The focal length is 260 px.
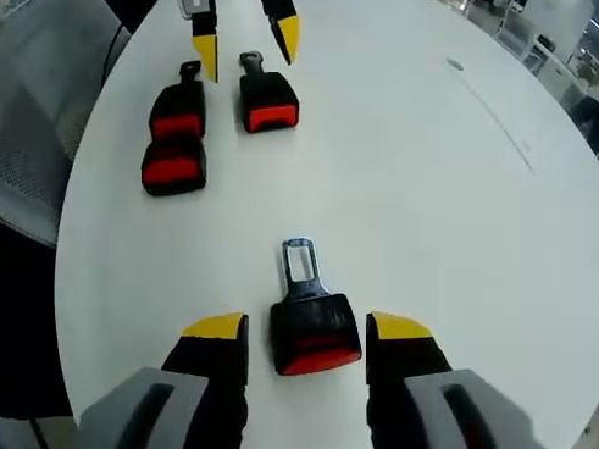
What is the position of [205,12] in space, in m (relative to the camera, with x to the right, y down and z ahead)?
(-0.079, -0.178, 0.153)

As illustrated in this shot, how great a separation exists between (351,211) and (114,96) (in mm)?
320

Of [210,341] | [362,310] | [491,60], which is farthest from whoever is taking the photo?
[491,60]

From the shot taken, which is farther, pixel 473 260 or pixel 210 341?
pixel 473 260

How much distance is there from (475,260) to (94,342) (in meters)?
0.32

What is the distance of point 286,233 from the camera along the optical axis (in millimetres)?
187

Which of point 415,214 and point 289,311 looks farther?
point 415,214

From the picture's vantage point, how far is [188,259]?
16.9cm

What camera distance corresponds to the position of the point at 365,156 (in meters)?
0.23

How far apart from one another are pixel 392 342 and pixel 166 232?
164mm

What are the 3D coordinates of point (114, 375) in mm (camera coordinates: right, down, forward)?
(-125, 107, 120)

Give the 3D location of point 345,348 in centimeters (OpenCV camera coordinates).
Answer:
(2.6, 7.1, 13.4)

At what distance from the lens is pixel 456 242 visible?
0.20 metres

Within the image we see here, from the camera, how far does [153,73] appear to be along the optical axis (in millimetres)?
265

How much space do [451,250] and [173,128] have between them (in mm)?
261

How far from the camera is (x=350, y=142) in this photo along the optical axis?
0.784ft

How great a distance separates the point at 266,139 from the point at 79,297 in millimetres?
213

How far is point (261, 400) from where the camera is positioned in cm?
13.3

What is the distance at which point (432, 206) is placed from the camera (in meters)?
0.22

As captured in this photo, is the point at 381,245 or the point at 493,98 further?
the point at 493,98

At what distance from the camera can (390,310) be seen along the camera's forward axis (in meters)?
0.17

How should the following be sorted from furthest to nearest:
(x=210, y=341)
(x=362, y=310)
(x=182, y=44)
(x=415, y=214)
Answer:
(x=182, y=44) > (x=415, y=214) > (x=362, y=310) > (x=210, y=341)

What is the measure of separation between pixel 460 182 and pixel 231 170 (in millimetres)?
233
